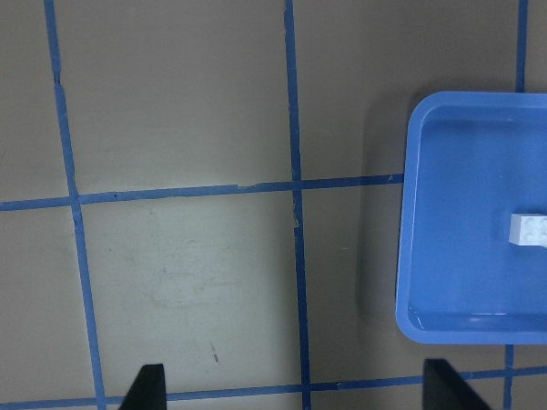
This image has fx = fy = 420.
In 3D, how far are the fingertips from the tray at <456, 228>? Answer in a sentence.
The distance from the fingertips to the tray at <456, 228> is 14.7 inches.
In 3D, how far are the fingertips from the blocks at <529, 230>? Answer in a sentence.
The distance from the fingertips to the blocks at <529, 230> is 16.2 inches.
